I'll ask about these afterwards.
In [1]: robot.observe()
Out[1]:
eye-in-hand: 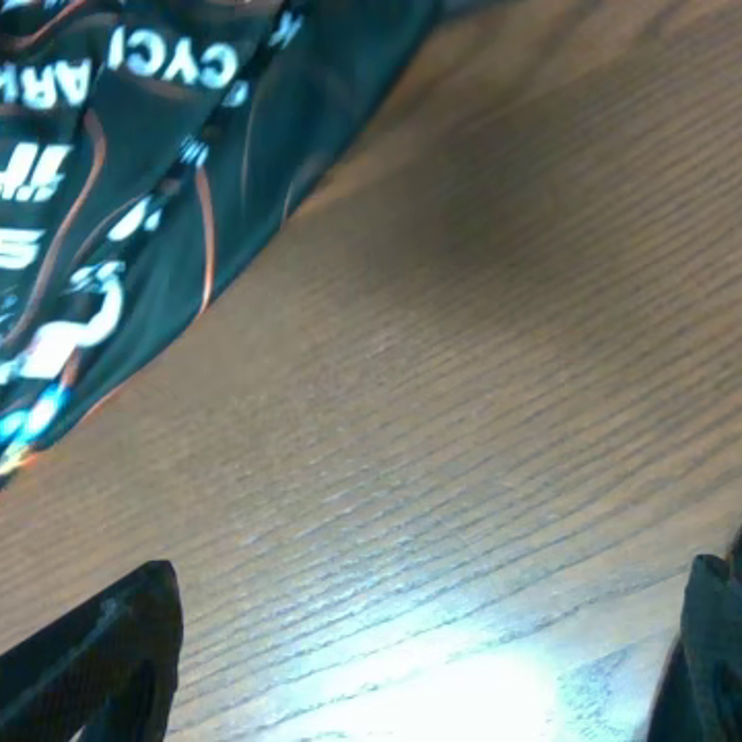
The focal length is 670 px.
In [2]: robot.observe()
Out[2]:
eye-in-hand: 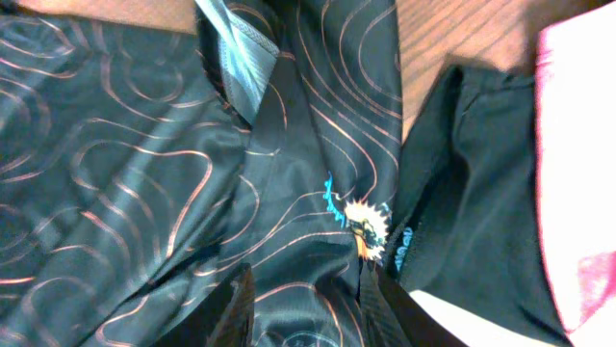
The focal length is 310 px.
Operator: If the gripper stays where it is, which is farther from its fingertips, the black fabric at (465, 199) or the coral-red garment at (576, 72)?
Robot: The coral-red garment
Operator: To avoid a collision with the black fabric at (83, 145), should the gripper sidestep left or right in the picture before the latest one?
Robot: Right
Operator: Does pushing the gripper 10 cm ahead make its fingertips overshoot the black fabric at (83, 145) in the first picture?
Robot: No
